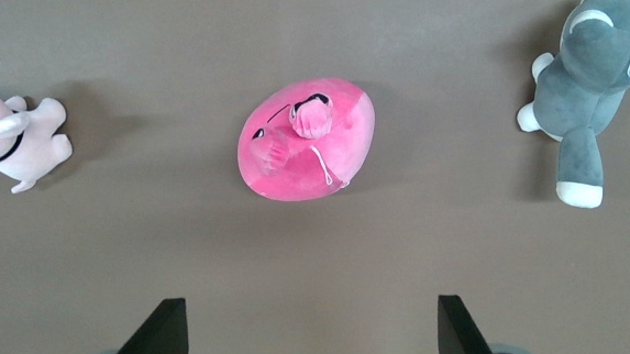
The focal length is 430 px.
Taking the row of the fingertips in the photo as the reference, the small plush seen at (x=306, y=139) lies above it.
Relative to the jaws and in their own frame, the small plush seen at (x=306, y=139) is 2 cm left, 3 cm up and 32 cm forward.
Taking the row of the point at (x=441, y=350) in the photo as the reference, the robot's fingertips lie above it.
